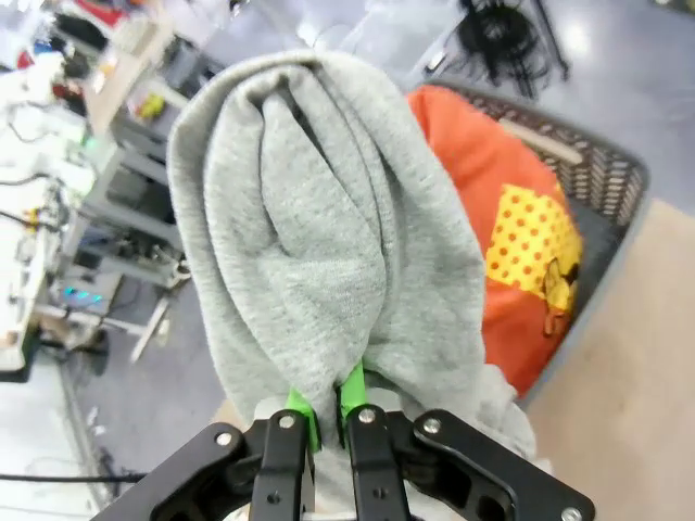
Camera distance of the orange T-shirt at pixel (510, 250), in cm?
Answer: 27.3
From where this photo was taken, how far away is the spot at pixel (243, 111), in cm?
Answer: 9.9
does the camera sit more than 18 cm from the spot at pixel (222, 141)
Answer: Nope.
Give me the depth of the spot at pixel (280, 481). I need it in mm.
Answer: 78
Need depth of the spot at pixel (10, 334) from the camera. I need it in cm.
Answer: 150.9
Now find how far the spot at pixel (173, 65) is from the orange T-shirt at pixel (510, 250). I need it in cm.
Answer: 289.3
